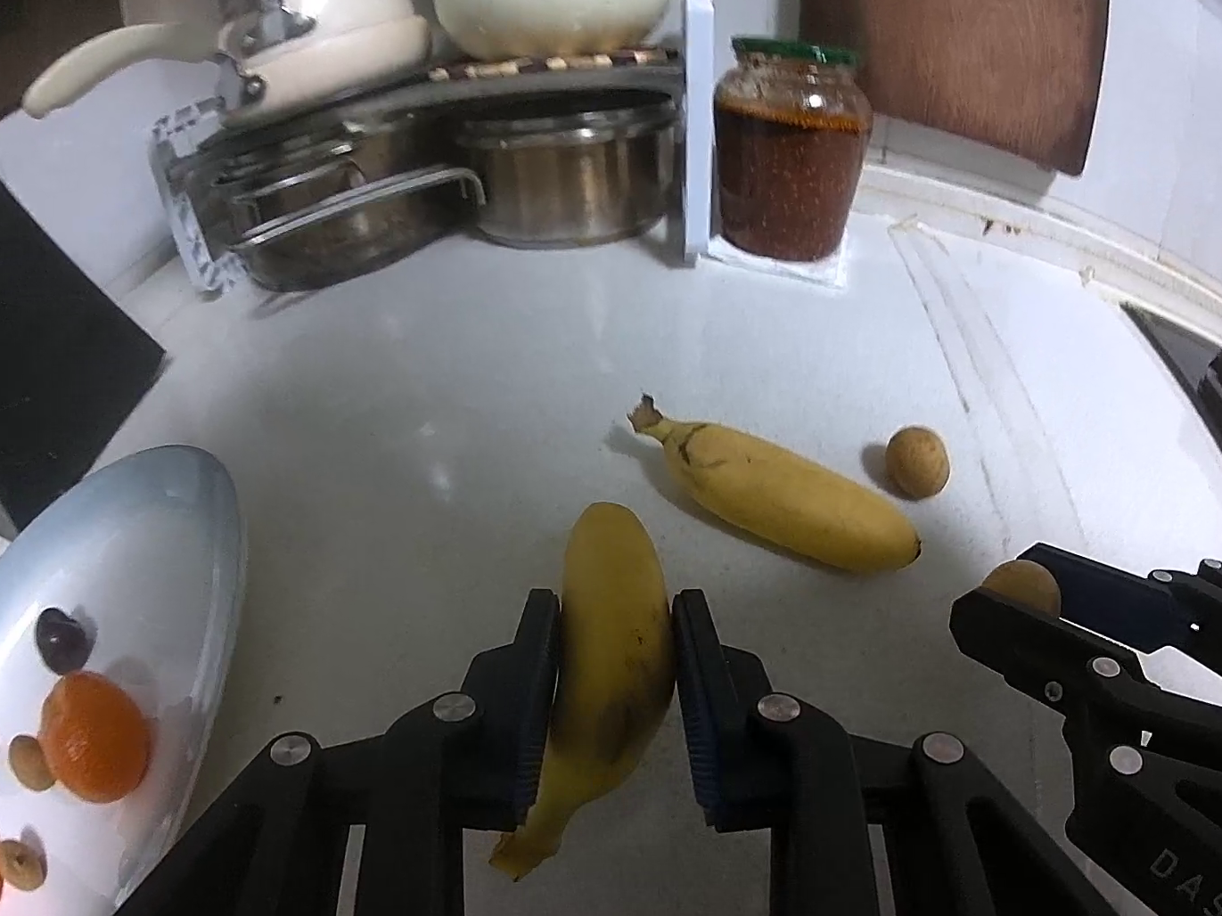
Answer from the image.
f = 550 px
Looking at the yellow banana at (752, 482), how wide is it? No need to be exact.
approximately 3 centimeters
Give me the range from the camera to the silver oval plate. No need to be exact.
approximately 18 centimeters
